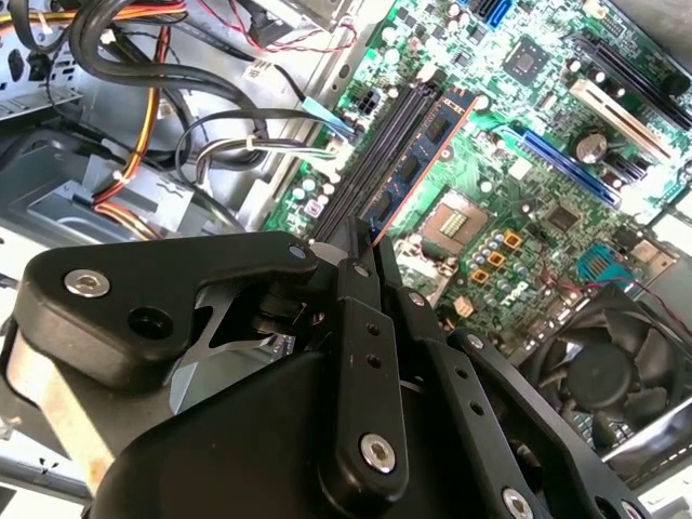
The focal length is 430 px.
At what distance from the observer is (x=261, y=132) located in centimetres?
27.6

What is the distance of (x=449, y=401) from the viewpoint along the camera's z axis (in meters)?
0.081

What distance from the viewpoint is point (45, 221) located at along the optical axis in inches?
8.87

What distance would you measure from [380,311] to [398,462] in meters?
0.048

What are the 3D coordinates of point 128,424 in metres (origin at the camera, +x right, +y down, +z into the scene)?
(-0.032, 0.024, 0.063)

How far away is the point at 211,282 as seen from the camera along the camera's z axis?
0.276 feet

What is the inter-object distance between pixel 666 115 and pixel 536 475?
286 millimetres

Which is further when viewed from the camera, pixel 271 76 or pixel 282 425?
pixel 271 76

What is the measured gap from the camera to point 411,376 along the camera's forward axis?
0.098 metres

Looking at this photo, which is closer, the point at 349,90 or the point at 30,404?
the point at 30,404

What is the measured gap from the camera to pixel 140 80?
0.683 ft

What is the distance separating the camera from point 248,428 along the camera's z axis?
0.212 ft

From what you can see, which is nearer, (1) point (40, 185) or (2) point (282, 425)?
(2) point (282, 425)

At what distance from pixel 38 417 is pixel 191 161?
0.230 m

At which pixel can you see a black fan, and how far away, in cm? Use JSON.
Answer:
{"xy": [606, 373], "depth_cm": 26.1}

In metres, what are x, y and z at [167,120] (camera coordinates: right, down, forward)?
(-0.116, -0.090, 0.278)

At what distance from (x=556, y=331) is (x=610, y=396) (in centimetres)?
6.4

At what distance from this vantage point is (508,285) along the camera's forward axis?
34.4 cm
